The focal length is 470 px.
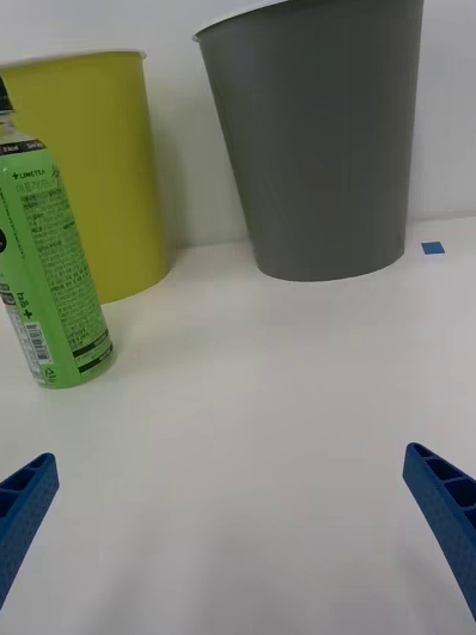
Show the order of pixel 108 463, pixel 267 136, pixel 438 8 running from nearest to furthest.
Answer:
1. pixel 108 463
2. pixel 267 136
3. pixel 438 8

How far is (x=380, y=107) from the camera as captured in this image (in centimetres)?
38.6

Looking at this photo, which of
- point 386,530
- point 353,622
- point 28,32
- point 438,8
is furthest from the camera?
point 28,32

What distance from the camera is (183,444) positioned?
26.3 centimetres

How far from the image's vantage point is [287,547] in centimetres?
19.2

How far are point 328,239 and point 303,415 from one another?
212mm

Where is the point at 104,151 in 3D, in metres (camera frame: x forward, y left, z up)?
(0.439, 0.125, 0.156)

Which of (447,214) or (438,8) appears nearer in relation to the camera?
(438,8)

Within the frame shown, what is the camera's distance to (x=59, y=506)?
0.233 m

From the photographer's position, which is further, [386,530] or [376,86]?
[376,86]

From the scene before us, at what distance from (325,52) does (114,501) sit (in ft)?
1.128

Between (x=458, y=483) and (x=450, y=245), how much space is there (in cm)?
41.6

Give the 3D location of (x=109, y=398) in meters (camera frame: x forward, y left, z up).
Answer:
(0.320, 0.088, -0.056)

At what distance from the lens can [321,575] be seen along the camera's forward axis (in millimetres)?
178

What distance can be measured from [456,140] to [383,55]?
0.717ft

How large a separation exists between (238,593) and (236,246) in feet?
1.563

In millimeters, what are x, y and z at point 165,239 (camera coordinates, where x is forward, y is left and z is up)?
(552, 85, 91)

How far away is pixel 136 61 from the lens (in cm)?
45.2

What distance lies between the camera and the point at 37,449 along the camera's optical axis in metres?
0.280

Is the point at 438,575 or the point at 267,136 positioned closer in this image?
the point at 438,575

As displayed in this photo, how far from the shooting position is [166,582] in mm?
186

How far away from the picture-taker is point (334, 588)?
17.3 centimetres

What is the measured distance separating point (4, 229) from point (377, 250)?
0.319 m
